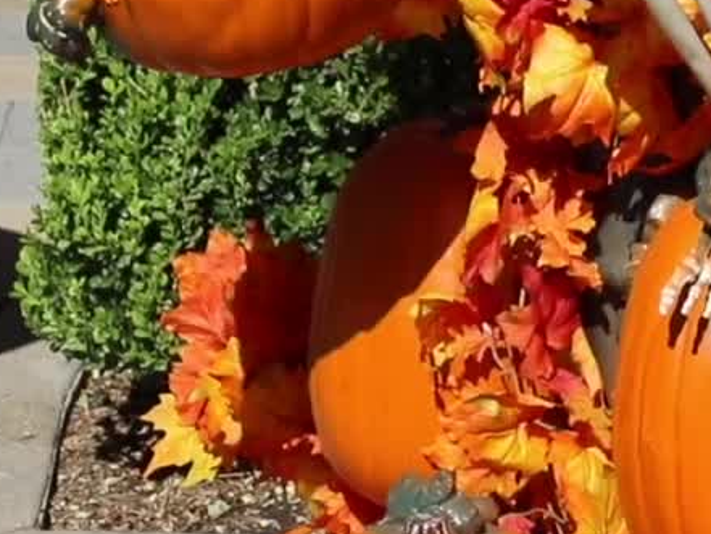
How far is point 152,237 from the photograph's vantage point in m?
5.48

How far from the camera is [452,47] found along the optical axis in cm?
528

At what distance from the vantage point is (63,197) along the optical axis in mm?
5435

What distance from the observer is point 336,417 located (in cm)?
370

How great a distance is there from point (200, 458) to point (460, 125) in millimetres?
720

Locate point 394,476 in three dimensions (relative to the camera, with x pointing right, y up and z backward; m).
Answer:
(0.05, -0.27, -3.69)

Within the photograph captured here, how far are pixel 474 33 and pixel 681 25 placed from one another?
0.33 meters

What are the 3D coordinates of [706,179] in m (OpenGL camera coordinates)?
(0.38, 0.09, -3.02)

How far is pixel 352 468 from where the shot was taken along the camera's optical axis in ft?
12.2

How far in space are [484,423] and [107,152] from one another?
216 centimetres

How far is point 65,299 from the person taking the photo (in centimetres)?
548

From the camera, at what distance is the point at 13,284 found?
18.9ft

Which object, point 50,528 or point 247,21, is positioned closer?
point 247,21

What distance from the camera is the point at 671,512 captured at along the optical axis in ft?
10.0

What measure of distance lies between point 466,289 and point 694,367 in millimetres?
513

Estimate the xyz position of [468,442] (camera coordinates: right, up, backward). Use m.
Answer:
(0.14, -0.21, -3.41)

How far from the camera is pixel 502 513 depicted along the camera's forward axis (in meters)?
3.51

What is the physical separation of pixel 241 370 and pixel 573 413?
2.46 feet

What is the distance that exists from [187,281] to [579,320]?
33.7 inches

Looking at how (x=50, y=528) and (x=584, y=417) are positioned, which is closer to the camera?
(x=584, y=417)
